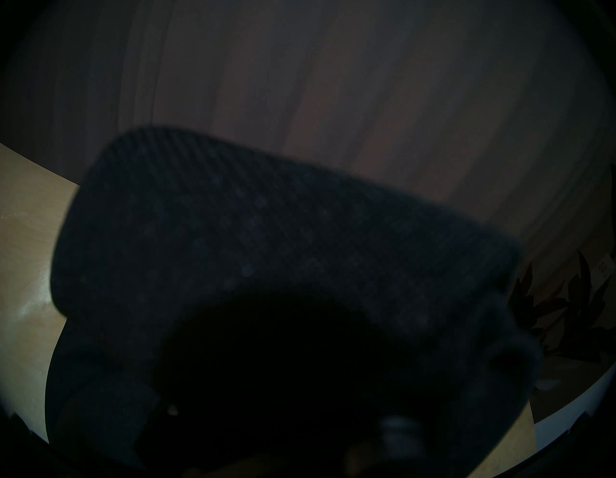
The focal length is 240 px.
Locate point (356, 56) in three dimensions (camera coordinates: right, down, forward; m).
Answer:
(0.140, -0.488, 0.572)

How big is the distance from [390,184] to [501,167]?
36.3 cm

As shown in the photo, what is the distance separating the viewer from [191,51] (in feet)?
1.993

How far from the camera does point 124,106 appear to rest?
715 millimetres

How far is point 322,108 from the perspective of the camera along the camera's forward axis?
670mm

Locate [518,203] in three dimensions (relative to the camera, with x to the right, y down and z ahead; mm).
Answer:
(755, -120, 711)

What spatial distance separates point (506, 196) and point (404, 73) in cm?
53.7

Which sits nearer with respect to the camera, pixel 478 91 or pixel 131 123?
pixel 478 91

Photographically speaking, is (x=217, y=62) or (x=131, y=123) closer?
(x=217, y=62)

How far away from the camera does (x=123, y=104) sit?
0.710m

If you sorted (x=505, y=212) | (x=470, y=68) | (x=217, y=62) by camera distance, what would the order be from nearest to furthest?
(x=470, y=68)
(x=217, y=62)
(x=505, y=212)

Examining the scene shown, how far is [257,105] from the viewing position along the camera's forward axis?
0.692m

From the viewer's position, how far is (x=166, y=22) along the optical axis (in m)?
0.548

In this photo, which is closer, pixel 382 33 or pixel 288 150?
pixel 382 33

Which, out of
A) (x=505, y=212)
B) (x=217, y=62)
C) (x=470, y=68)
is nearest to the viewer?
(x=470, y=68)

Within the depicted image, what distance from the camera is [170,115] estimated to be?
728 millimetres

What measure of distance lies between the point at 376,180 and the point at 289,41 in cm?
48.6

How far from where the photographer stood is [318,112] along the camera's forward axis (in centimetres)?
67.9

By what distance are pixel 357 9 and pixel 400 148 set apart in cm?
39.9

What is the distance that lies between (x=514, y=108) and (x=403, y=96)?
0.345 m

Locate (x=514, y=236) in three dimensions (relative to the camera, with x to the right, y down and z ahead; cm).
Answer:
(80.6, -0.5, 78.4)

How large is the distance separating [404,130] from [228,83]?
54.9 cm

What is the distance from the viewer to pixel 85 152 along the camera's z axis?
837 mm
